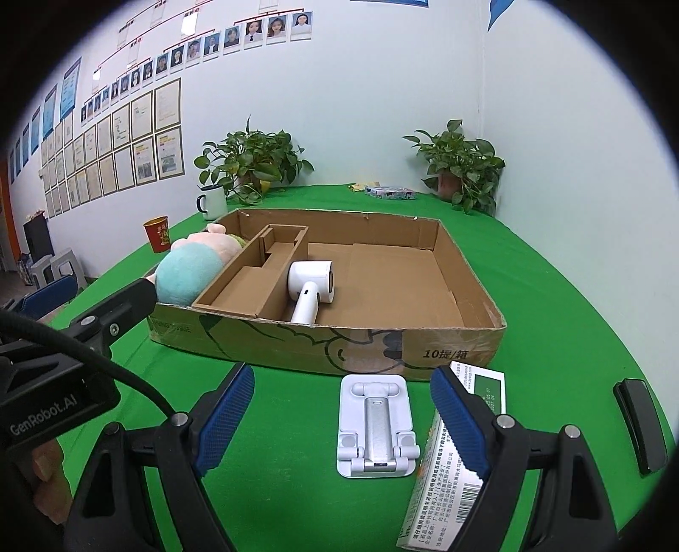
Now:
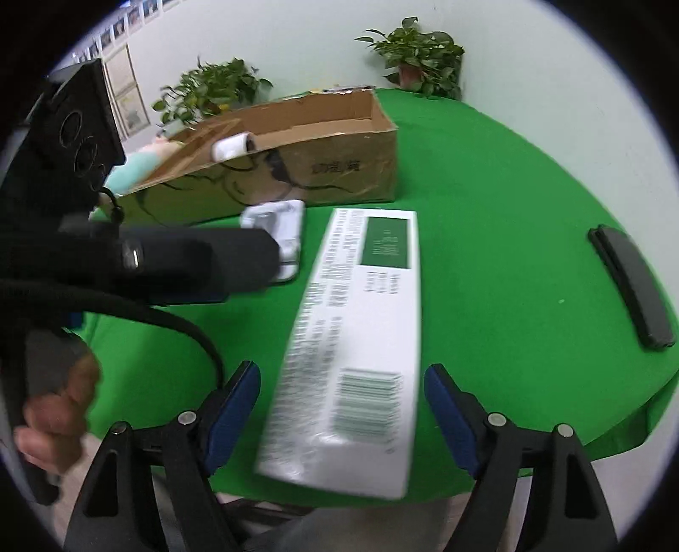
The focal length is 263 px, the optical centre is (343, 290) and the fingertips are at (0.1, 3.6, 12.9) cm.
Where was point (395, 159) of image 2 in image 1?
[497, 349]
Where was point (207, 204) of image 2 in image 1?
[295, 357]
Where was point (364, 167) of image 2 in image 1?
[470, 356]
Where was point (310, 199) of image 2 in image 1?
[410, 375]
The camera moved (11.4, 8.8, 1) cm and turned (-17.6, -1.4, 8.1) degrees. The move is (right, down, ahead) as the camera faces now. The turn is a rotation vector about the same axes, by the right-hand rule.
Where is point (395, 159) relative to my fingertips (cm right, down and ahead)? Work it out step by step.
In image 1: (497, 349)
Lens distortion: too large to triangulate
Depth by eye ≈ 21.7 cm
Right of the camera ≈ 4.8 cm
Down from the camera ≈ -12.1 cm
Offset = (right, down, depth) − fingertips = (4.8, -12.1, 21.7) − (0.1, 3.6, 12.9) = (4.7, -15.7, 8.8) cm
Between the fingers? no
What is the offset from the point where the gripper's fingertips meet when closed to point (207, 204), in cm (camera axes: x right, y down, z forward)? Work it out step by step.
In image 1: (295, 357)
Lens distortion: too large to triangulate
Depth by eye ≈ 25.2 cm
Right of the camera ≈ -15.0 cm
Down from the camera ≈ -9.5 cm
Offset = (right, down, depth) − fingertips = (-15.0, -9.5, 25.2) − (0.1, 3.6, 12.9) = (-15.1, -13.1, 12.3) cm
Between the fingers? no
